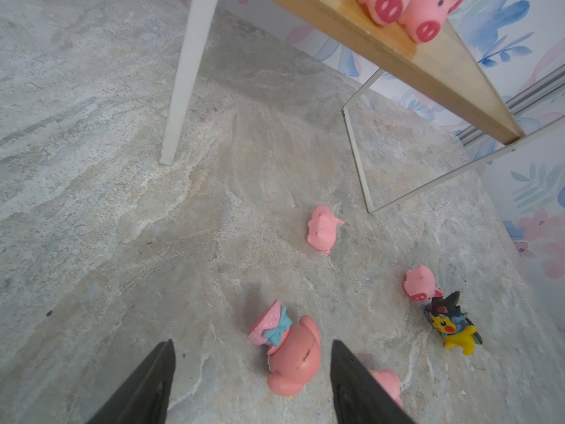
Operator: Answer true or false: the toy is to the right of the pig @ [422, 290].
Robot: false
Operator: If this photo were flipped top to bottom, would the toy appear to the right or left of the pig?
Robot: left
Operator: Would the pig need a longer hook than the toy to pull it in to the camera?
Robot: yes
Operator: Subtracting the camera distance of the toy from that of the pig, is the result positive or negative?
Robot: positive
